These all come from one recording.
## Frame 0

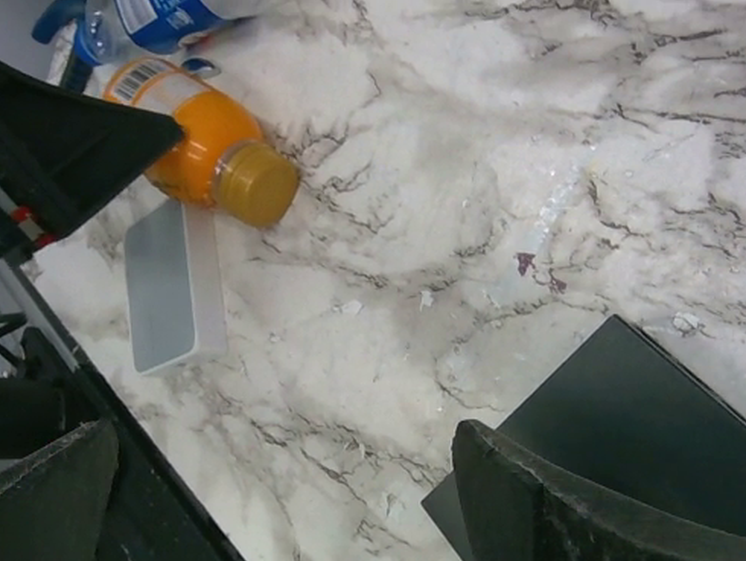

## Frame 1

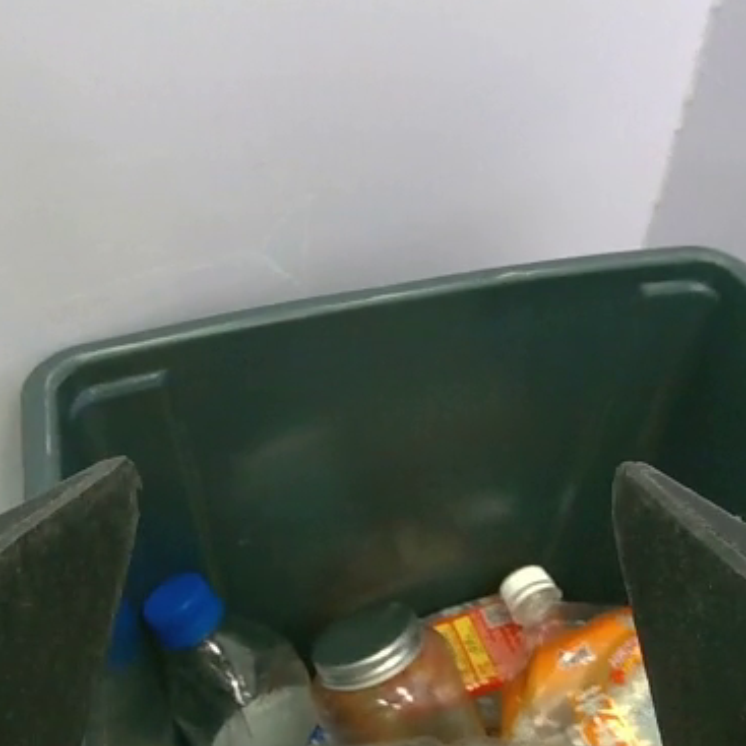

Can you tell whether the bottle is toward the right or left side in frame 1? Left.
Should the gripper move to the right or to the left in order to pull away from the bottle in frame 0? Right.
